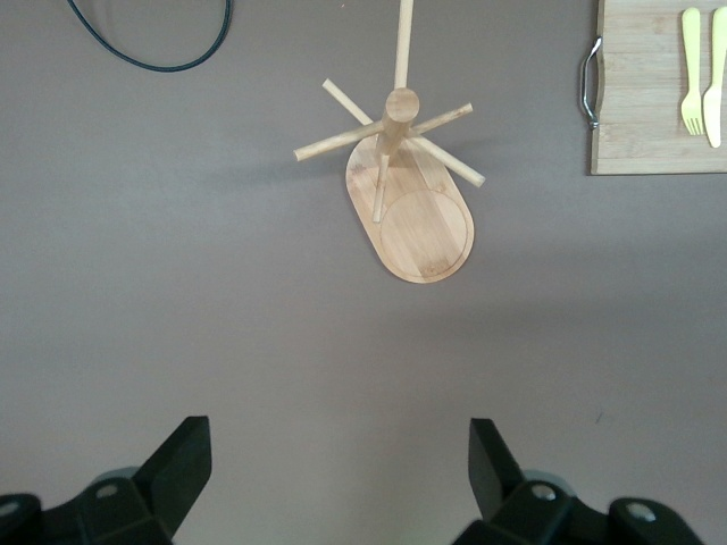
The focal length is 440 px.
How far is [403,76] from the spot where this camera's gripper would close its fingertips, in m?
0.283

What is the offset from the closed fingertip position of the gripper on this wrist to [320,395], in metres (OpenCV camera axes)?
(-0.057, 0.110, 0.477)

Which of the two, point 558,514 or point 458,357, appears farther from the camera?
point 458,357

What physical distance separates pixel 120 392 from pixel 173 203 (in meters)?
0.284

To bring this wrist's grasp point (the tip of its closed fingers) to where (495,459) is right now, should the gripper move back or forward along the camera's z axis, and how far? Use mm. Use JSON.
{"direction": "back", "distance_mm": 42}

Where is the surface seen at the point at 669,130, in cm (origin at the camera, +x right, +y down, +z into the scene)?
(40.6, -19.8, 58.5)

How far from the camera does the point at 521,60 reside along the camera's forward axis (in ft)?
1.922

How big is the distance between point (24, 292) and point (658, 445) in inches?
37.52

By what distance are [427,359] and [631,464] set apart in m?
0.359

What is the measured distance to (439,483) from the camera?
0.665 m

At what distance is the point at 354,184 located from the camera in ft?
1.946

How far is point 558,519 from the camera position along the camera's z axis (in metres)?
0.096

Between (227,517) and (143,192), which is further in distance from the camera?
(227,517)

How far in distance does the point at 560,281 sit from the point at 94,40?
708 millimetres

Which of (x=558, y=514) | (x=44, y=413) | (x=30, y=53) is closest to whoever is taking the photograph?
(x=558, y=514)

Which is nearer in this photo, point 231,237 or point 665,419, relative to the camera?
point 231,237

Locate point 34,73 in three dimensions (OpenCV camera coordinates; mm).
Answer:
(-436, -268, 573)

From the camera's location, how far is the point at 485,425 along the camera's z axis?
0.142 m

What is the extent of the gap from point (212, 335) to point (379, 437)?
0.286 metres

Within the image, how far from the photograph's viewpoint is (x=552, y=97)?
59.3 centimetres

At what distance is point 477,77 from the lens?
588 mm

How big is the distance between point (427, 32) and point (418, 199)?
0.220 m

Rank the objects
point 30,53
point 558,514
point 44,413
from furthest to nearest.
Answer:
point 44,413
point 30,53
point 558,514

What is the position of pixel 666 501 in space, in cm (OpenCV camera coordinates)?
(46.3, 34.7, 67.6)

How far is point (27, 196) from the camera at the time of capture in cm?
59.3

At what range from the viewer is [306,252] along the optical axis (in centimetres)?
61.4

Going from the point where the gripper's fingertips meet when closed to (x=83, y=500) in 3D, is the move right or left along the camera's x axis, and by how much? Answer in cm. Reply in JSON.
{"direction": "left", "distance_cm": 5.7}
